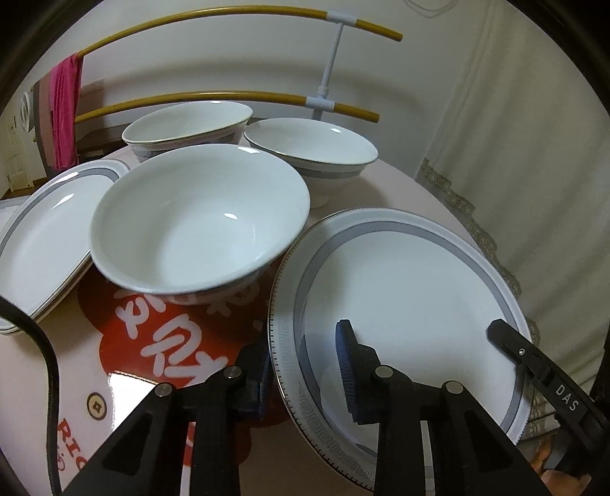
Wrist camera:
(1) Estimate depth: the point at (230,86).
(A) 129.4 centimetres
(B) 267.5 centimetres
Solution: (A) 129.4 centimetres
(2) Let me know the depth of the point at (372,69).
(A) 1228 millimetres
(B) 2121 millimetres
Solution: (A) 1228 millimetres
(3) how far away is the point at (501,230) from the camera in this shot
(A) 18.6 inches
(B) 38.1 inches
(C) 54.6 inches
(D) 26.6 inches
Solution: (B) 38.1 inches
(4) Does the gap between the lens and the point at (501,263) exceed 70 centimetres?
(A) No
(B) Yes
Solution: (B) Yes
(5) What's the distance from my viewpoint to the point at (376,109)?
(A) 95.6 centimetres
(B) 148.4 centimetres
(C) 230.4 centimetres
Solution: (B) 148.4 centimetres
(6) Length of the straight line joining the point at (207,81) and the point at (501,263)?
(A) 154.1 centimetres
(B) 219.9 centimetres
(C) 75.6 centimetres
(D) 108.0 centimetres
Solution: (B) 219.9 centimetres
